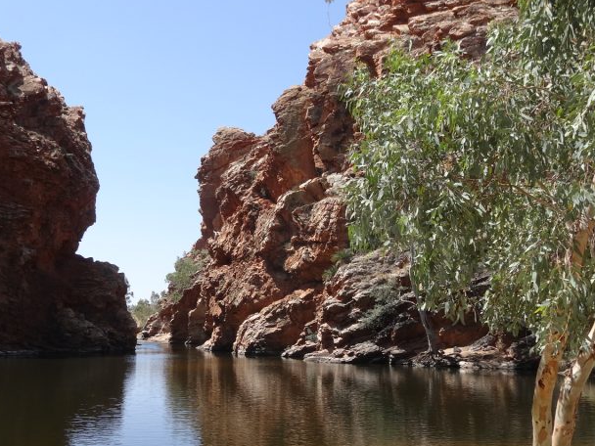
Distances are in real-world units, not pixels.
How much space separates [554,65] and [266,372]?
35.7 meters

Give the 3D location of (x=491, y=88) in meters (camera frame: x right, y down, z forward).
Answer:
(2.10, -1.47, 7.78)

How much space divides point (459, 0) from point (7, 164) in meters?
42.7

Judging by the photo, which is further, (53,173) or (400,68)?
(53,173)

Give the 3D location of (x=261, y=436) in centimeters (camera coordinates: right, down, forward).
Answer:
(-102, 609, 1934)

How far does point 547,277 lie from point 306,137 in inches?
2418

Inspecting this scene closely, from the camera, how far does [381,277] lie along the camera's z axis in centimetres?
5273

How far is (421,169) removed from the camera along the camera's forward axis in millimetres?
8164

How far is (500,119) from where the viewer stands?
7689 mm

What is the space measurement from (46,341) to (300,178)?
29.2m

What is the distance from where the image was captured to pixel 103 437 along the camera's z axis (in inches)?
732

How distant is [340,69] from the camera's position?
65718 mm

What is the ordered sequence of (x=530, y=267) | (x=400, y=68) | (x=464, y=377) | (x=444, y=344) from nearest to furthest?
(x=530, y=267) → (x=400, y=68) → (x=464, y=377) → (x=444, y=344)

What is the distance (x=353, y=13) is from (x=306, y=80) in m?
9.66

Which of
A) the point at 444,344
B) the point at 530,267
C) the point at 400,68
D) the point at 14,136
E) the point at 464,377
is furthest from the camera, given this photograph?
the point at 14,136

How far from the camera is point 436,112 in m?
7.90

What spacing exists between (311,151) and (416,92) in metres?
59.3

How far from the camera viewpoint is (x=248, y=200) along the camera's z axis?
240ft

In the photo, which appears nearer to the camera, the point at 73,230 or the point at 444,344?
the point at 444,344

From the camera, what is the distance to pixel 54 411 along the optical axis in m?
22.7

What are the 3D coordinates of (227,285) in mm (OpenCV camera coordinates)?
(-7483, 6631, 72524)

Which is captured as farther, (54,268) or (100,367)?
(54,268)

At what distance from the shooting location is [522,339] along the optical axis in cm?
4366
